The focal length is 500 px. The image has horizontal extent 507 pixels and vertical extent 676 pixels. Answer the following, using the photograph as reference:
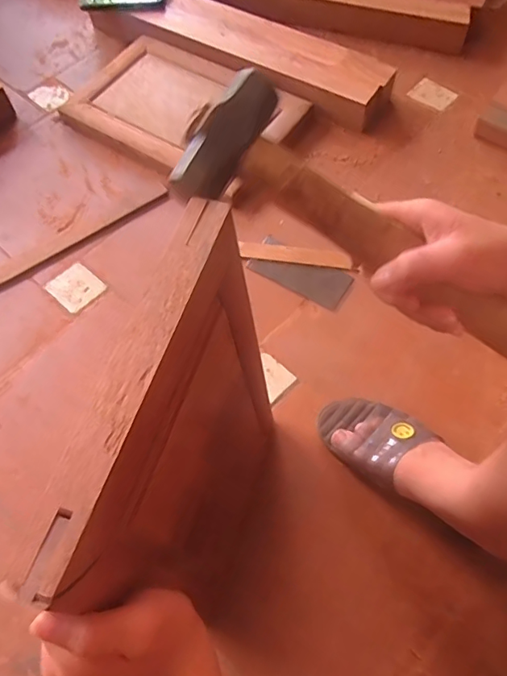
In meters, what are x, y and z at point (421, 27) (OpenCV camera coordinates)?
(0.298, -0.550, 0.936)

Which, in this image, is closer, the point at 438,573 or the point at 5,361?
the point at 438,573

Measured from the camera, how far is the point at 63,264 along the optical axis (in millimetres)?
768

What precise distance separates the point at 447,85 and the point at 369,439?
675mm

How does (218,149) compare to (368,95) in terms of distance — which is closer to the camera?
(218,149)

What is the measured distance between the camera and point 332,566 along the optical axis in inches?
22.05

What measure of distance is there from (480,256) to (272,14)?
90.6 centimetres

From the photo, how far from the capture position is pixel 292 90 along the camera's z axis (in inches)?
34.40

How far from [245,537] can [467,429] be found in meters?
0.305

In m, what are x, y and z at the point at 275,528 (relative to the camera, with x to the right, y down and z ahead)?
(0.025, 0.224, 0.577)

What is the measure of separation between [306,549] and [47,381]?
0.403 meters

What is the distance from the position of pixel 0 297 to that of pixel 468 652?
749 mm

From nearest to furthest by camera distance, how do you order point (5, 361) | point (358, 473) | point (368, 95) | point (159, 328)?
1. point (159, 328)
2. point (358, 473)
3. point (5, 361)
4. point (368, 95)

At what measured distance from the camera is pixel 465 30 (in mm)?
914

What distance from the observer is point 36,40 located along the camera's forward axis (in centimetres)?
104.4

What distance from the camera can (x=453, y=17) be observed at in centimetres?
92.0

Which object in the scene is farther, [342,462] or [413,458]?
[342,462]

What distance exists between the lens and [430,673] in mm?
499

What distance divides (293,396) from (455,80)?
2.158ft

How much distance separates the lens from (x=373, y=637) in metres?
0.518

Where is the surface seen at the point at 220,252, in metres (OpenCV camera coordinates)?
(-0.021, -0.053, 0.319)

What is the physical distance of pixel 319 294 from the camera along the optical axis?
0.719 m

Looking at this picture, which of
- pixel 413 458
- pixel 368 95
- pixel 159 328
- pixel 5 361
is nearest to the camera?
pixel 159 328
